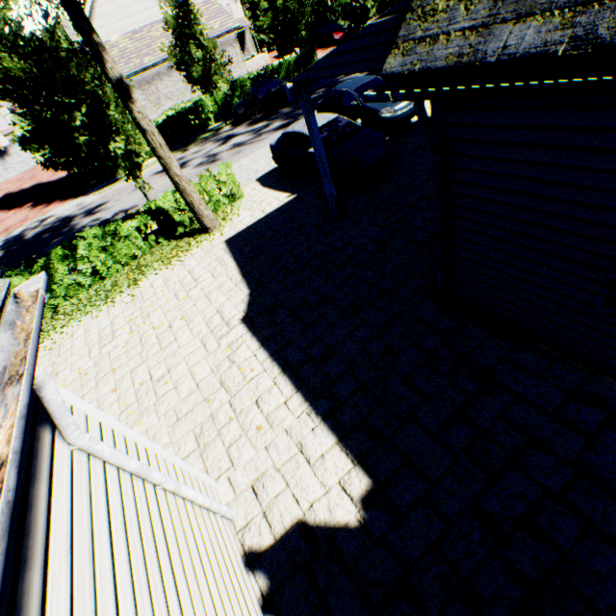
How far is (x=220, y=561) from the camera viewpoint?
3221 mm

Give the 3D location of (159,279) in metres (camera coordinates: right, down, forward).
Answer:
(-4.56, -0.87, 9.45)

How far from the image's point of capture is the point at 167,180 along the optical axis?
693 inches

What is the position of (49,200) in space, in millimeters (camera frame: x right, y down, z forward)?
(-19888, -8259, 23703)

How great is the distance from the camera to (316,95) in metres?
20.8

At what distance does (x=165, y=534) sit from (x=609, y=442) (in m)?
4.64

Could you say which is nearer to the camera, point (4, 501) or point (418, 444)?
point (4, 501)

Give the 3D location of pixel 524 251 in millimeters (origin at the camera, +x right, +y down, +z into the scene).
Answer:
(2616, -682, 3729)

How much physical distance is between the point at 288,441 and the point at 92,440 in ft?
8.87

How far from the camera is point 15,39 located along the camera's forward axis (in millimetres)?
18375

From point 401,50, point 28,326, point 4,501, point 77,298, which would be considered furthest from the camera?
point 77,298

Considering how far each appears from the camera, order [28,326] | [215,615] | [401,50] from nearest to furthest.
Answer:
[28,326] → [215,615] → [401,50]

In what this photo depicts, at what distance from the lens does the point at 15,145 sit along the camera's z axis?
112 feet

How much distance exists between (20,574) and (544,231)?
4916 millimetres

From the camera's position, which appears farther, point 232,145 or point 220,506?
point 232,145

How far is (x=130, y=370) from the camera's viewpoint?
22.5 feet

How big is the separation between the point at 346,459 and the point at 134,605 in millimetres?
2706

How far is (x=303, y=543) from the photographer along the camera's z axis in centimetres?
362

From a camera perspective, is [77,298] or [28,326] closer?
[28,326]

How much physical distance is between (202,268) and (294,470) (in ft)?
21.7

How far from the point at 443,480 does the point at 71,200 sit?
92.9ft

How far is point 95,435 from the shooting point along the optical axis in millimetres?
2750

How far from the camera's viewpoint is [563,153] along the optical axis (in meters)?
2.82
